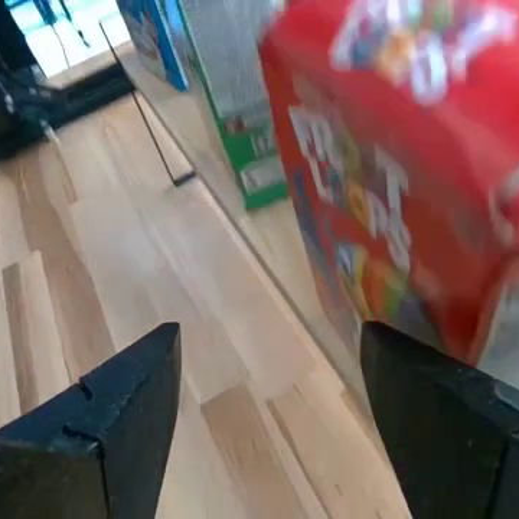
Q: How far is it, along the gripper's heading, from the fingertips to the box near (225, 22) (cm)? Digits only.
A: 9.0
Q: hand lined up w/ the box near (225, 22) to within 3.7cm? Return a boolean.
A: false
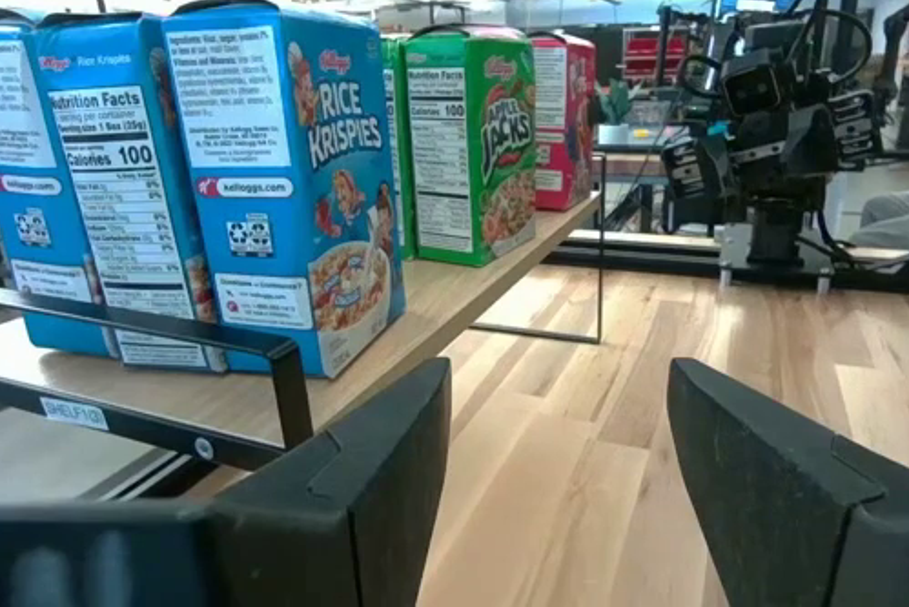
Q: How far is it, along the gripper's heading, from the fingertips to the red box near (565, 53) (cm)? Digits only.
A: 34.2
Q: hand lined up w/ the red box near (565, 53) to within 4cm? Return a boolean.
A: false
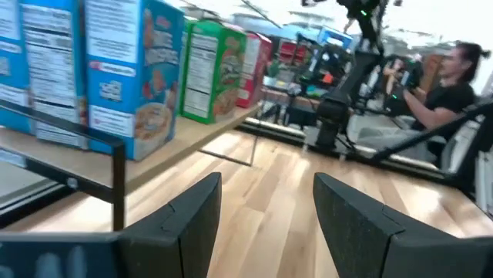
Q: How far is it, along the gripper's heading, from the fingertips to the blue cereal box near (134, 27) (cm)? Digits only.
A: 8.1
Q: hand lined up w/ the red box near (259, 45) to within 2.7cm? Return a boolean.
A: false
